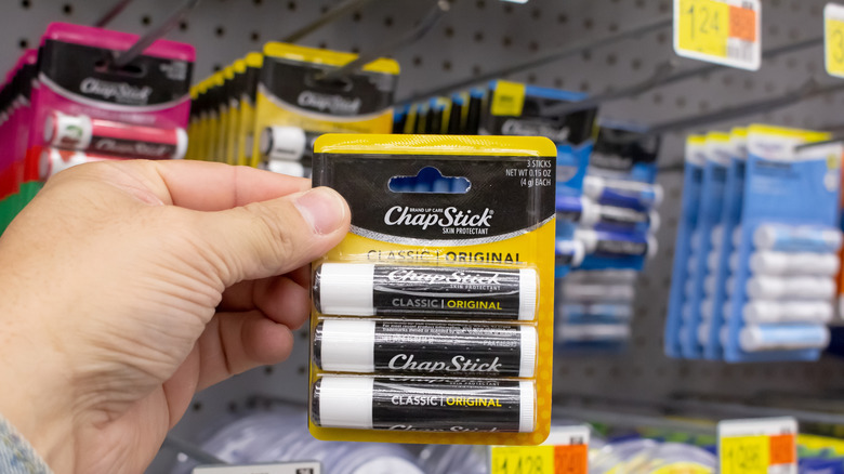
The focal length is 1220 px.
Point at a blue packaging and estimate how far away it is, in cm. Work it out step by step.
Location: (782, 206)
Edge pixels: (759, 359), (798, 130)
Size in the image = √((798 − 759)² + (359 − 130)²) = 232 px
Actual size ≈ 11.6 cm
Distance from the camera = focal length × actual size ÷ size in the image = 1220 × 11.6 ÷ 232 = 61.0 cm
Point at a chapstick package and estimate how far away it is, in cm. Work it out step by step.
Location: (435, 290)
Edge pixels: (422, 442), (448, 136)
Size in the image = √((448 − 422)² + (442 − 136)²) = 307 px
Actual size ≈ 9.7 cm
Distance from the camera = focal length × actual size ÷ size in the image = 1220 × 9.7 ÷ 307 = 38.5 cm
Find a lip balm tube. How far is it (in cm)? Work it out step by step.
Location: (423, 404)
Edge pixels: (313, 402), (533, 406)
Size in the image = √((533 − 313)² + (406 − 402)²) = 220 px
Actual size ≈ 6.9 cm
Distance from the camera = focal length × actual size ÷ size in the image = 1220 × 6.9 ÷ 220 = 38.3 cm
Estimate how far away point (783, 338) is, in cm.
60.0
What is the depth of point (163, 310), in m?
0.363
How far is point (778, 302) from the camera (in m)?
0.606
